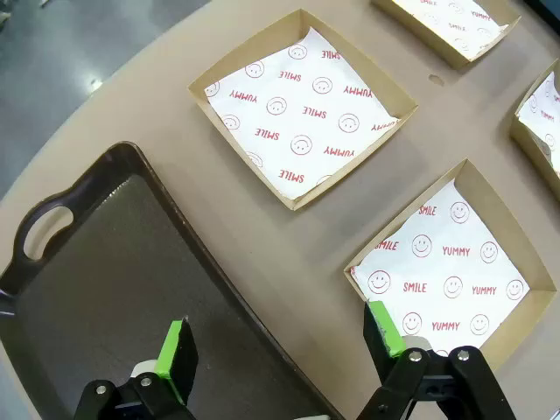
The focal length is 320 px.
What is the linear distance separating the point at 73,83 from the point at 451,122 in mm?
1197

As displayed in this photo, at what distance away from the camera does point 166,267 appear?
0.819 feet

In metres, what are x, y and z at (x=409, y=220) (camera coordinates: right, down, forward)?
(0.102, 0.005, 0.236)

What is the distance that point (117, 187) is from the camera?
26.9cm

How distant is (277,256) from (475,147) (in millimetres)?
198

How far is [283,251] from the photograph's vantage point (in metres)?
0.25

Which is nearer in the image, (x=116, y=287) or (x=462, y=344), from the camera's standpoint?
(x=462, y=344)

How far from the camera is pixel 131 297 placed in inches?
9.82

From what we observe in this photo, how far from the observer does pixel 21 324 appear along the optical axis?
0.857 ft

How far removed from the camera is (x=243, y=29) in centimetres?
28.5

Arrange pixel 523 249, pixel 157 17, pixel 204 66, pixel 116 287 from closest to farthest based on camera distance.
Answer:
pixel 523 249, pixel 116 287, pixel 204 66, pixel 157 17

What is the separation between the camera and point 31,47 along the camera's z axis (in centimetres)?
102.1

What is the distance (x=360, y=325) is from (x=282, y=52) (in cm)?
24.8

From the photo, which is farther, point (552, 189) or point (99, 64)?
point (99, 64)

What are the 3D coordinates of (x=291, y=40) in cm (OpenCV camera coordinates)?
(1.2, -16.4, 27.0)

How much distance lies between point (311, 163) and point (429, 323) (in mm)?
162

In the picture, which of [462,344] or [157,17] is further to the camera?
[157,17]

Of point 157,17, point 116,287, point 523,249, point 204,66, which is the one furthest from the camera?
point 157,17

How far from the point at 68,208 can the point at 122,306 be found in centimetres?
11.6

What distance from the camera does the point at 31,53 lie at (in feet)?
3.32

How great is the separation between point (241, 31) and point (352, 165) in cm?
18.3

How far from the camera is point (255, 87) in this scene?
0.884ft

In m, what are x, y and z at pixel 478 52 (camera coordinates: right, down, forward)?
(0.202, -0.164, 0.248)
